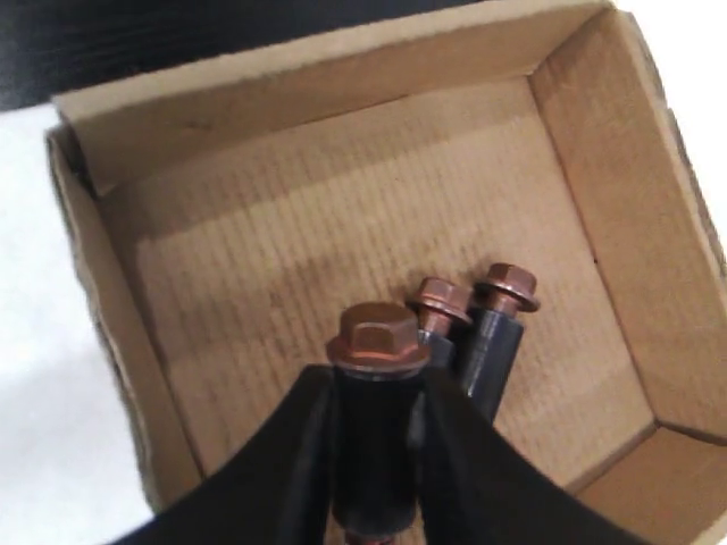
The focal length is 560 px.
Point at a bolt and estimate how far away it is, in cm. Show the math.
Position in the image: (508, 286)
Edge pixels: (484, 281), (537, 299)
Apparent size = √((537 - 484)² + (299 - 281)²) = 56 px
Actual size ≈ 1.7 cm
Depth = focal length · actual size / apparent size = 560 · 1.7 / 56 = 17.0 cm
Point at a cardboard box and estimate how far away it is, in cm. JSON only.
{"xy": [251, 193], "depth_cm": 15.4}
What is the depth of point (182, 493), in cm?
12.3
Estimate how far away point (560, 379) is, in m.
0.186
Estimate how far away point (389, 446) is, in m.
0.101
